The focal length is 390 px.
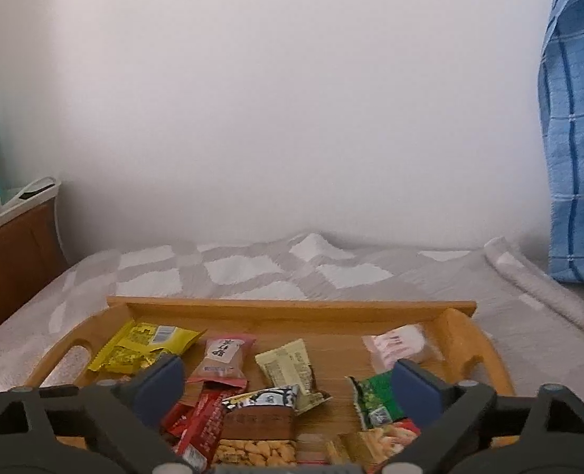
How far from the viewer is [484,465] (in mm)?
52

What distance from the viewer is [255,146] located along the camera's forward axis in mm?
567

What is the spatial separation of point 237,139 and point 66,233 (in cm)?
41.2

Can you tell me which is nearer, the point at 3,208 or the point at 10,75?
the point at 3,208

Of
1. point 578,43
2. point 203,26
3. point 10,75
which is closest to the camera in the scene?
point 578,43

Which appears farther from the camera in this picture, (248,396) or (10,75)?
(10,75)

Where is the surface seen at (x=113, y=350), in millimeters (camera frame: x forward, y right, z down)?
(308, -156, 97)

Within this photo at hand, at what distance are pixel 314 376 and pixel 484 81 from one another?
43.7cm

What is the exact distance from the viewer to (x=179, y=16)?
0.506 meters

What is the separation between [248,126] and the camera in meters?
0.558

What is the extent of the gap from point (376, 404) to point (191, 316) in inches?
8.13

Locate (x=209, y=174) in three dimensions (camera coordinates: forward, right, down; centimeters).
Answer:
(59.7, -12.6, -9.7)

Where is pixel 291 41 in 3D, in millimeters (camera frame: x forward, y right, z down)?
(497, -1, -271)

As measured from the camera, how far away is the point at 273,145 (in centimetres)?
56.2

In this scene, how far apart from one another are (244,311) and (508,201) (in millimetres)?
411

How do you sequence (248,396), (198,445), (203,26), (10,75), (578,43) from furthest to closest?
(10,75), (203,26), (578,43), (248,396), (198,445)

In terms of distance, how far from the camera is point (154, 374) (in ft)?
0.356

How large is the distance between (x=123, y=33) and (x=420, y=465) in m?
0.663

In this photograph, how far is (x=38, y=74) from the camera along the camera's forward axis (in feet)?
1.881

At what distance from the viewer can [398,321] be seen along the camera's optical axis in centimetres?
34.3

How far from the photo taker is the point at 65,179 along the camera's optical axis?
2.127ft

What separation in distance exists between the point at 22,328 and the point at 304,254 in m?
0.394

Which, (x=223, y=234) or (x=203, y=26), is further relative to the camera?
(x=223, y=234)
